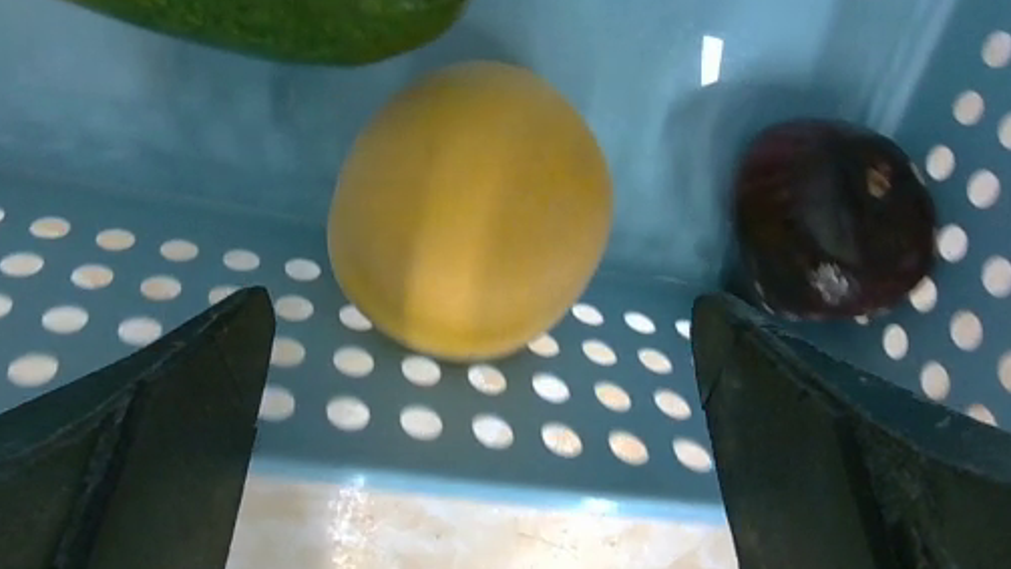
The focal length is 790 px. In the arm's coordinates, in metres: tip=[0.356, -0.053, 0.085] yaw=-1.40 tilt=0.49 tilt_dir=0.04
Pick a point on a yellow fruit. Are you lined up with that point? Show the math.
Yellow fruit: pixel (471, 212)
Spot straight below the gripper: (481, 298)
Error right in the image ≈ -0.001 m
Error up in the image ≈ 0.018 m
Image right, in the arm's axes = (cos(yaw), sin(yaw)) = (cos(-1.40), sin(-1.40)) = (0.170, -0.985)
Image up, in the arm's axes = (-sin(yaw), cos(yaw)) = (0.985, 0.170)
Move = error right × image right + error up × image up = -0.001 × (0.170, -0.985) + 0.018 × (0.985, 0.170) = (0.018, 0.004) m
Goal = tip + move = (0.356, -0.053) + (0.018, 0.004) = (0.374, -0.049) m
Distance to move = √(0.018² + 0.004²) = 0.018 m
Lined up (within 0.02 m)? 0.018 < 0.02, so yes
